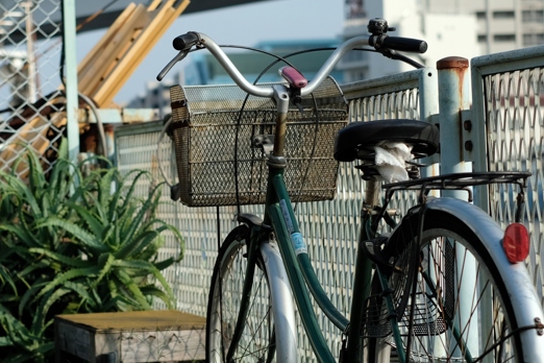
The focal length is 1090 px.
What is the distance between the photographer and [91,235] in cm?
521

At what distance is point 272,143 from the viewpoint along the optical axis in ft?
11.8

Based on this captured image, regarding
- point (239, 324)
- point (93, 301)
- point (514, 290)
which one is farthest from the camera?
point (93, 301)

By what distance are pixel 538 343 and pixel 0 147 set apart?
4248 mm

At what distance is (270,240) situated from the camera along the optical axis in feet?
11.6

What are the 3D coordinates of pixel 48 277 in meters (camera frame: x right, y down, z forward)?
(-1.10, 0.47, 5.29)

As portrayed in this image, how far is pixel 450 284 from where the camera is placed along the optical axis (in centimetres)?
284

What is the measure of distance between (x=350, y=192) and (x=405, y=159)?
1243mm

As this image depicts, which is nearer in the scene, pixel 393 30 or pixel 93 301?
pixel 393 30

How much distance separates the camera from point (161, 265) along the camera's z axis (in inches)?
206

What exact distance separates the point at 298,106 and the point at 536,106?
74 cm

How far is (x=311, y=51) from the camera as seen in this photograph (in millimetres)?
3408

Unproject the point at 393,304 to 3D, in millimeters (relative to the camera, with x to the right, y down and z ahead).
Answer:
(313, 317, 2841)

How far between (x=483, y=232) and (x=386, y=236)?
465mm

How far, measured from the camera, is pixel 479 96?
3.34 meters

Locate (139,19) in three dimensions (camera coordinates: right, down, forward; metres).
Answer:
(-0.83, -1.01, 6.81)

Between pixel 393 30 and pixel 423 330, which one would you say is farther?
pixel 393 30

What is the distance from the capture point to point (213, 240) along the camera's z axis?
517cm

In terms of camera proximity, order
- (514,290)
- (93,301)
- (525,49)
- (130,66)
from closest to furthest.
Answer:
(514,290), (525,49), (93,301), (130,66)

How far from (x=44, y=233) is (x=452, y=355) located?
3107 millimetres

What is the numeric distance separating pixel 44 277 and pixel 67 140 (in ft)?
3.05

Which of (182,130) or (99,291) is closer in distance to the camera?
(182,130)

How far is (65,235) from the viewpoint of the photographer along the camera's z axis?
5333 millimetres
